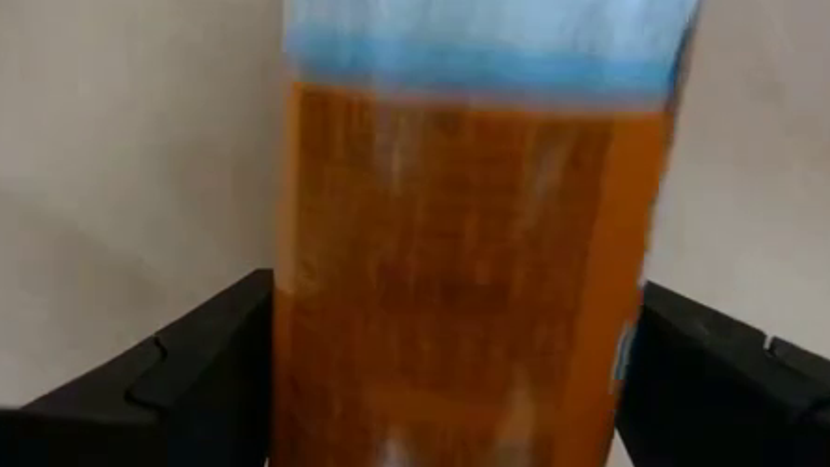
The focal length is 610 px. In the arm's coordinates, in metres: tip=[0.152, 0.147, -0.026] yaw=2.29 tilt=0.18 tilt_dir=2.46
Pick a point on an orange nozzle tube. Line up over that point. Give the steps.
Orange nozzle tube: at (460, 291)
Where the gripper would land: (436, 282)
Offset right in the image ≈ -0.008 m, after correcting for the viewing angle (in raw pixels, the point is right of the landing spot)
Offset up in the image ≈ 0.019 m
Image right, in the arm's axes = (cos(yaw), sin(yaw)) = (cos(2.29), sin(2.29)) = (-0.659, 0.752)
Image up, in the arm's axes = (-sin(yaw), cos(yaw)) = (-0.752, -0.659)
Move = offset right · image right + offset up · image up = -0.008 · (-0.659, 0.752) + 0.019 · (-0.752, -0.659) = (-0.009, -0.019) m
Target = tip + move = (0.152, 0.147) + (-0.009, -0.019) = (0.143, 0.128) m
Length of the move = √((-0.009)² + (-0.019)²) = 0.021 m
Already lined up (within 0.02 m)? 0.021 ≥ 0.02, so no
